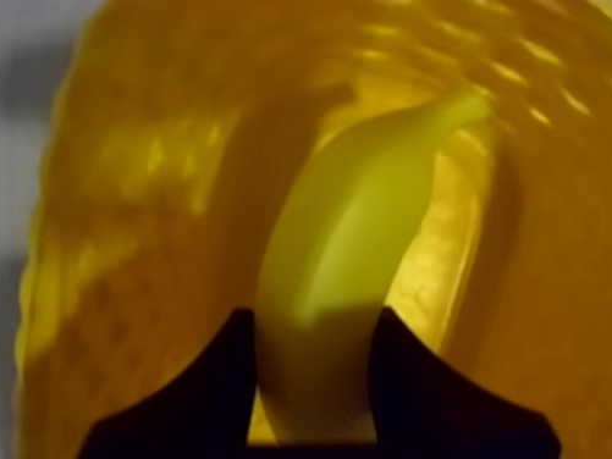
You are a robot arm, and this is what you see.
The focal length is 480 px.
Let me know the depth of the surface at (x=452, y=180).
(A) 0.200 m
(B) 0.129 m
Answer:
A
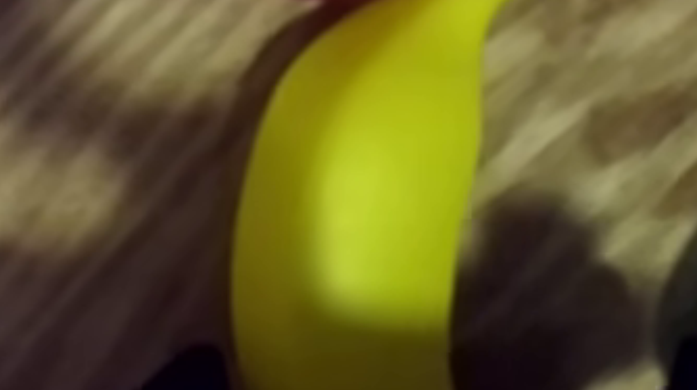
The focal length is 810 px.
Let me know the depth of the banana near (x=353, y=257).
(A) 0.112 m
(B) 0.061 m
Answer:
A
